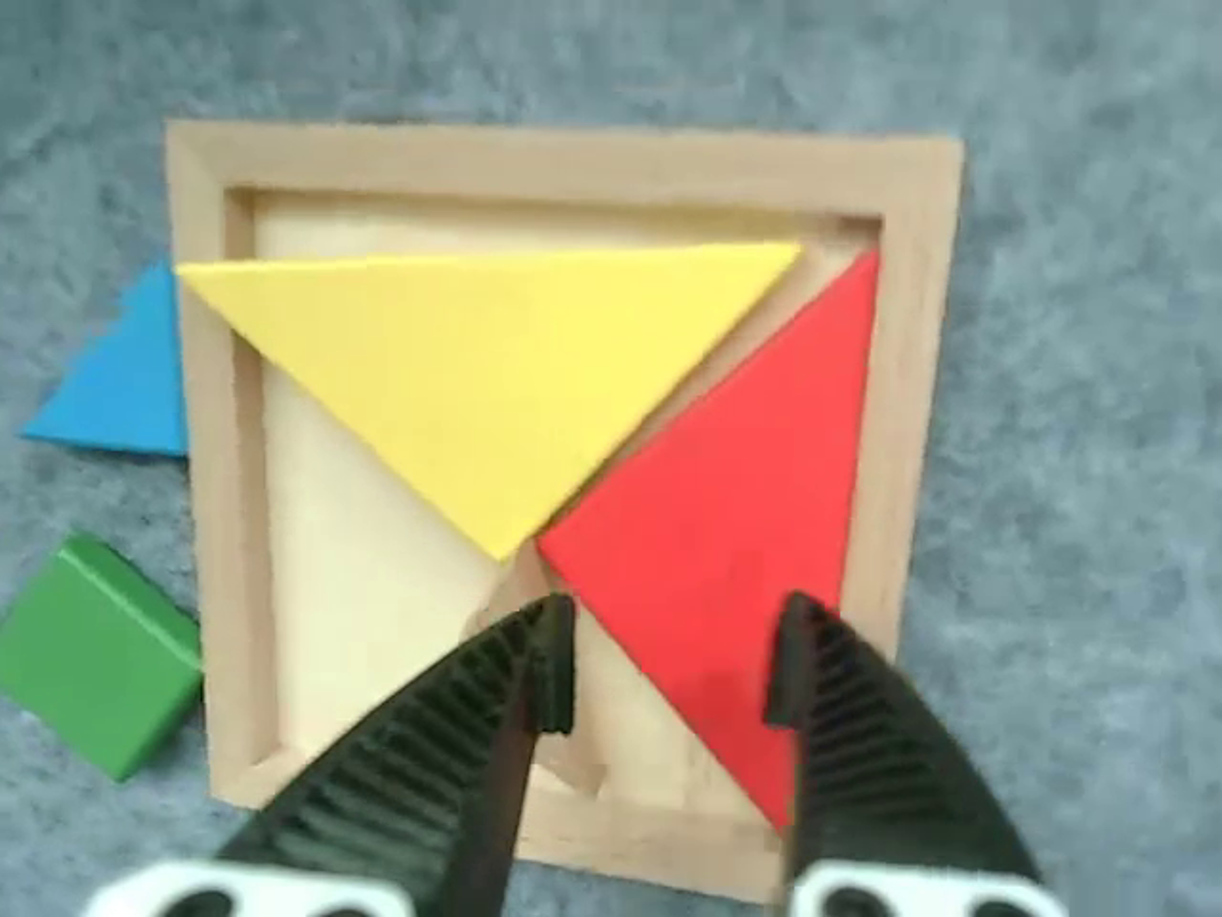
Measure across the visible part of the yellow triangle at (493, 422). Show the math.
Physical span: about 4.8 cm
Endpoints: (487, 257), (498, 558)
Span in the image = sqrt((498 - 487)^2 + (558 - 257)^2) = 301 px
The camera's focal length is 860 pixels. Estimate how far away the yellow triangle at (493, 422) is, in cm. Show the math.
Distance from the camera = focal length * physical span / span in the image = 860 * 4.8 / 301 = 13.7 cm
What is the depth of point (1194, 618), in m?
0.133
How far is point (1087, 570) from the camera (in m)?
0.135
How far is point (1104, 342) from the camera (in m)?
0.127
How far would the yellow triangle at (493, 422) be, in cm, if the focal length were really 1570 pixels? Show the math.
Distance from the camera = focal length * physical span / span in the image = 1570 * 4.8 / 301 = 25.0 cm
